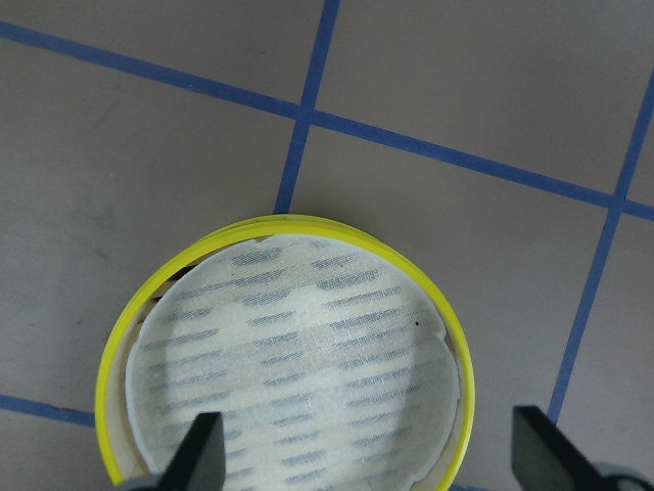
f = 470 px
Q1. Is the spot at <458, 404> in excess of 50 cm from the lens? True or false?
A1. False

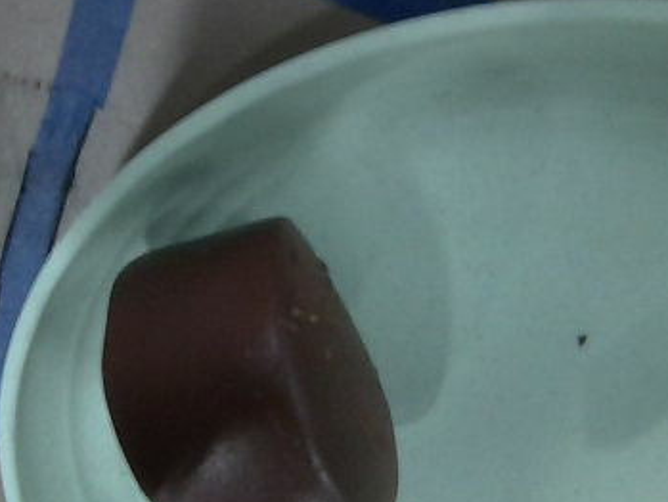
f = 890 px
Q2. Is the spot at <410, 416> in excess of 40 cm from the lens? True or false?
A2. False

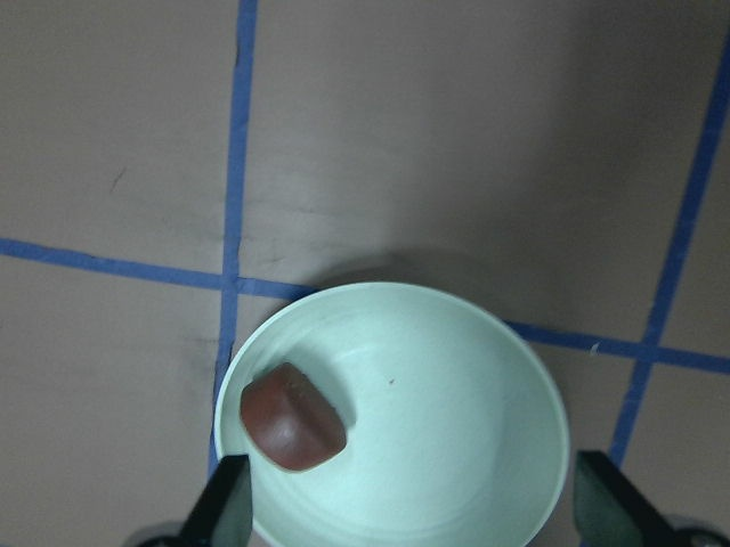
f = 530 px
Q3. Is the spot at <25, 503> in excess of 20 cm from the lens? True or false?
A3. True

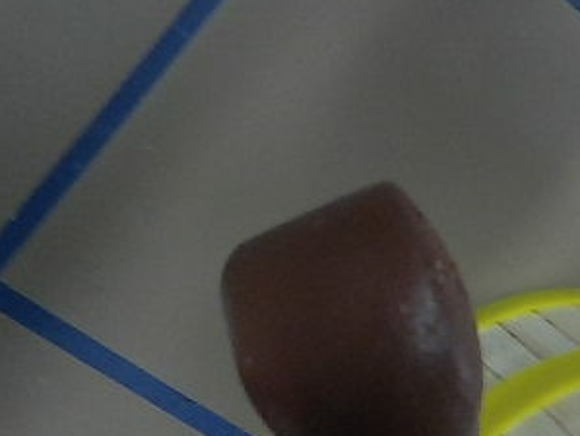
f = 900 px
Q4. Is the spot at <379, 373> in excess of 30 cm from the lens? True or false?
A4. False

